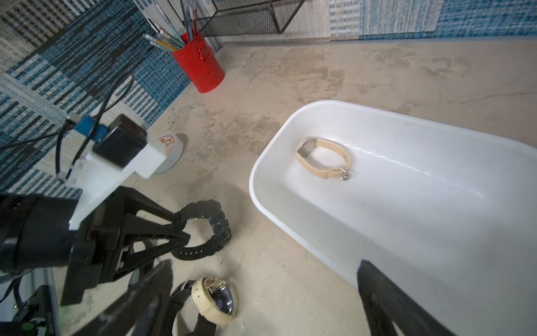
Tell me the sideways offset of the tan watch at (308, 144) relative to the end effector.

Right by 6.2 centimeters.

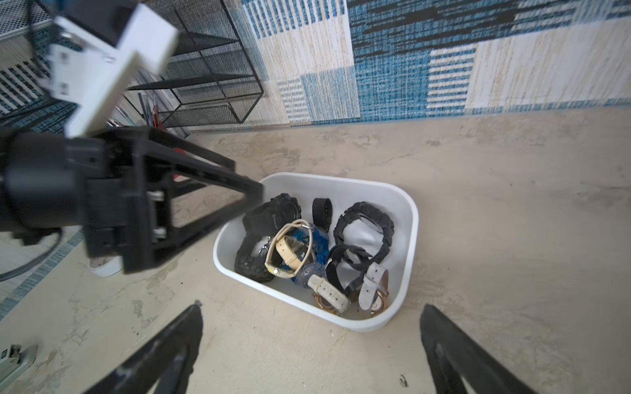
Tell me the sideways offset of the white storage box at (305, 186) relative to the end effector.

Left by 1.2 centimeters.

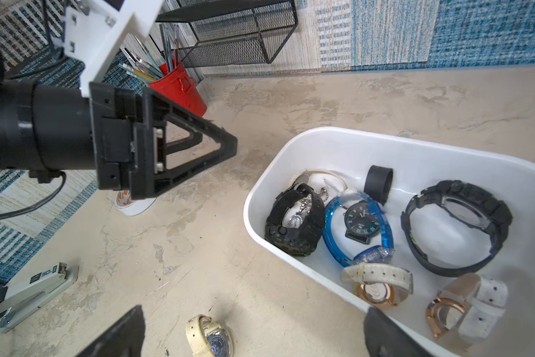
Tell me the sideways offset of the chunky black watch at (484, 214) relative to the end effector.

Right by 19.2 centimeters.

